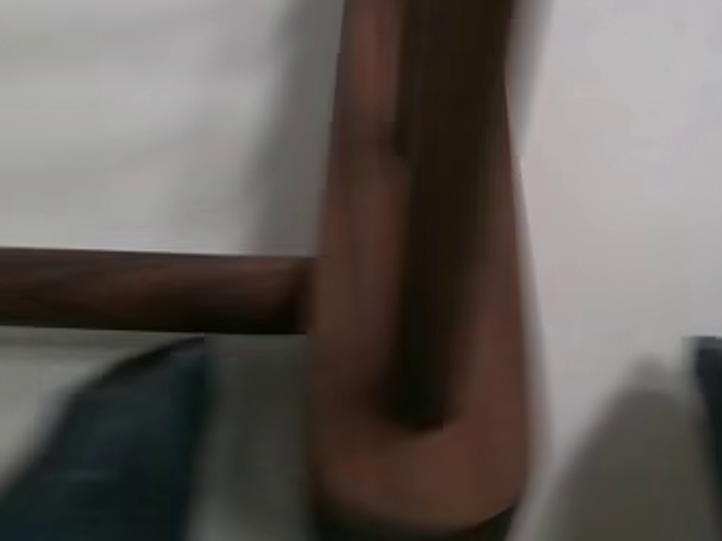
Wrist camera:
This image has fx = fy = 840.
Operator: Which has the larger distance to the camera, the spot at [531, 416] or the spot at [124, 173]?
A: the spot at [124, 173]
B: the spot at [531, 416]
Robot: A: the spot at [124, 173]
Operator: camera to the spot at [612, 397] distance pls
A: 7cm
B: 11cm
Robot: B: 11cm
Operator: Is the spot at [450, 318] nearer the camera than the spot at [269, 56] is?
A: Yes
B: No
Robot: A: Yes
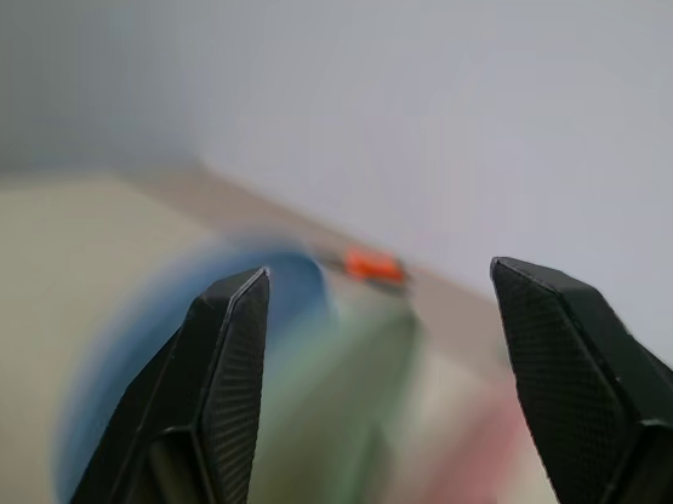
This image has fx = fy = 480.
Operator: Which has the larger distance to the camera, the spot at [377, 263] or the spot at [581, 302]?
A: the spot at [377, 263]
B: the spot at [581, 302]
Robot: A: the spot at [377, 263]
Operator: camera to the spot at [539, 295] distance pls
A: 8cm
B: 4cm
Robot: A: 8cm
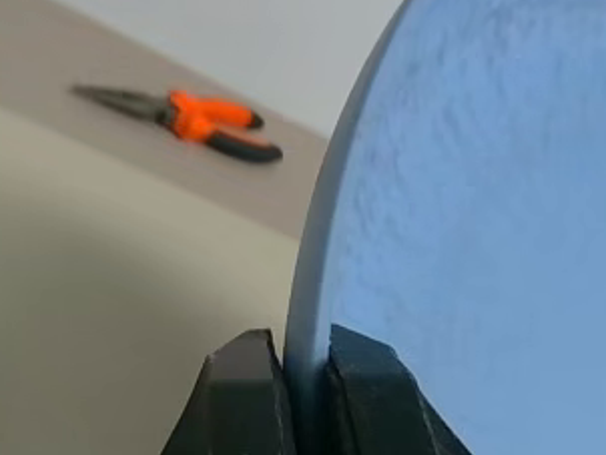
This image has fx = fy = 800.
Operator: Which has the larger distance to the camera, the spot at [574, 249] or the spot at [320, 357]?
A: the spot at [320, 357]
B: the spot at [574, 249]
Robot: B: the spot at [574, 249]
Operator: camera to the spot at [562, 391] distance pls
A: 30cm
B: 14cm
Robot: B: 14cm
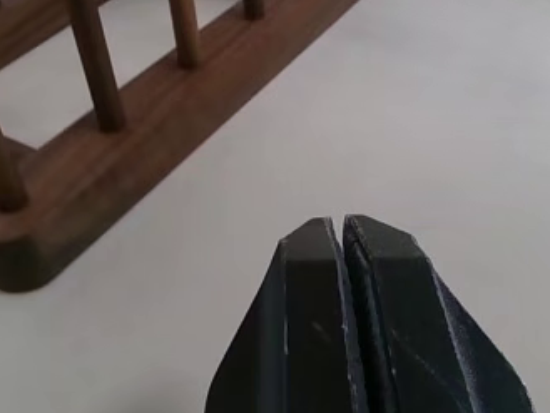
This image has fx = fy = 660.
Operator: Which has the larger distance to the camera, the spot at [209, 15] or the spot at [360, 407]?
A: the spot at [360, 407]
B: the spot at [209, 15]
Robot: B: the spot at [209, 15]
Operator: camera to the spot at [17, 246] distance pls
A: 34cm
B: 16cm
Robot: B: 16cm
